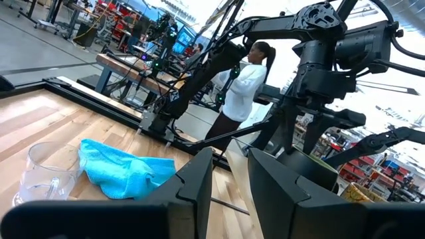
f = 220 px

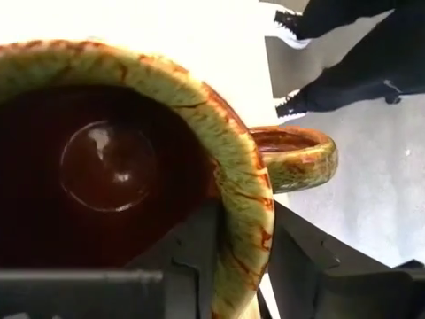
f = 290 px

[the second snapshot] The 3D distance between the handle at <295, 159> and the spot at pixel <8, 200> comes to 110 mm.
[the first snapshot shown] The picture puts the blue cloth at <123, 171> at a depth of 454 mm.
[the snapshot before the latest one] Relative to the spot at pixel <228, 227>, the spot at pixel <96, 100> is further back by 243 mm.
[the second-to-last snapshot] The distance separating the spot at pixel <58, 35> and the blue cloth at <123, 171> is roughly 5996 mm.
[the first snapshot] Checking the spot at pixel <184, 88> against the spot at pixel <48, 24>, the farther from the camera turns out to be the spot at pixel <48, 24>.
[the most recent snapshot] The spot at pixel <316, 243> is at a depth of 67 mm.
